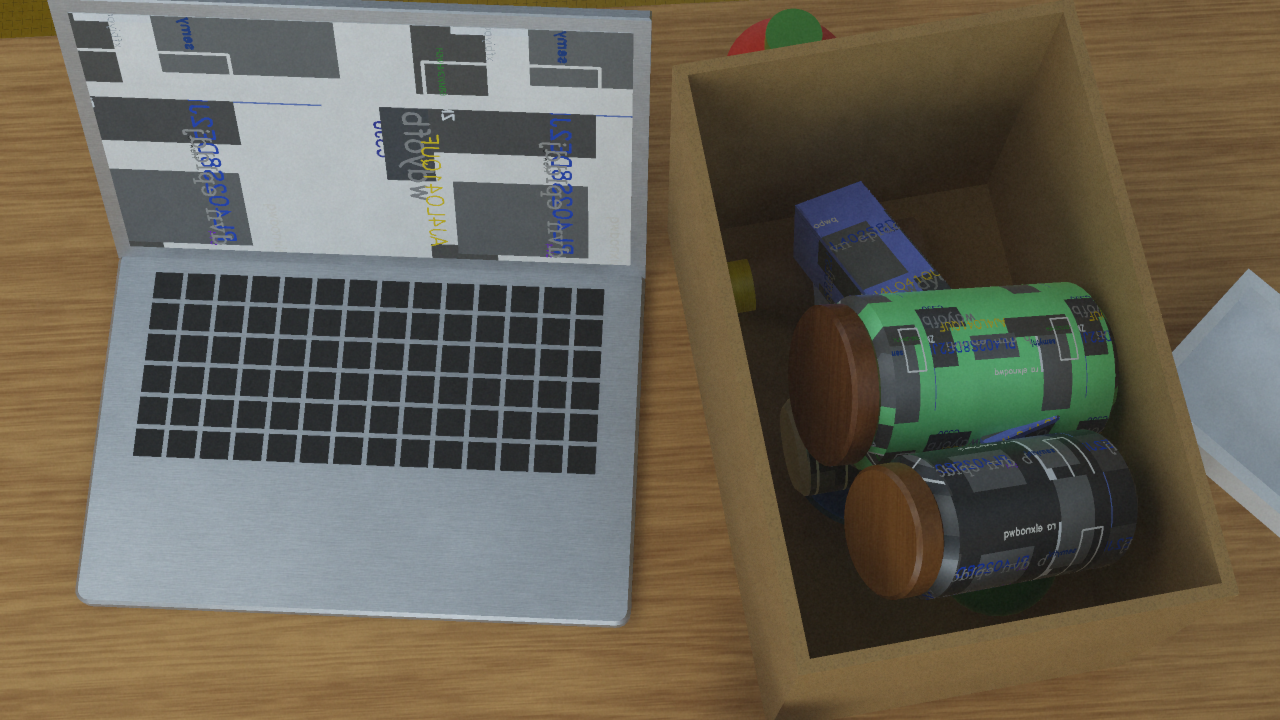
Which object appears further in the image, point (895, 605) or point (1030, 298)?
point (895, 605)

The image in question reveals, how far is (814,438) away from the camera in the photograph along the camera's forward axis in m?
0.928

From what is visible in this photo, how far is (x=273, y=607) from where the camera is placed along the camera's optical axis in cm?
104.9

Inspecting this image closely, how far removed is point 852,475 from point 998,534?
0.512ft

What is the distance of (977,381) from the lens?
2.948 ft

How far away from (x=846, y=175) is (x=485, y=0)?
93.0cm

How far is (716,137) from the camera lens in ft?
3.261

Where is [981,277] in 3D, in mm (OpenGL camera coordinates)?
(201, 49, -1115)

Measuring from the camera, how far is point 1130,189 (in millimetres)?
1135

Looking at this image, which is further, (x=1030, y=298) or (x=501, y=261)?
(x=501, y=261)

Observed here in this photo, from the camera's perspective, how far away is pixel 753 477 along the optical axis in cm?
87.5

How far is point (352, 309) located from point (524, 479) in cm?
14.4

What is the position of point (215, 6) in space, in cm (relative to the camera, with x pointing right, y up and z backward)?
(-21.7, 18.1, -96.8)

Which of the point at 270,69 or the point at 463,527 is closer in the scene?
the point at 270,69

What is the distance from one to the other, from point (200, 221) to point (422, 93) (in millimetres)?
170

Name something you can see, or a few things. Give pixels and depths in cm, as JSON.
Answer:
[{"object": "jar", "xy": [990, 515], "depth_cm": 84.9}]

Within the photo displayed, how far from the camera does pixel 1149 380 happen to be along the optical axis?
893mm

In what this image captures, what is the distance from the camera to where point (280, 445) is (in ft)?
3.528
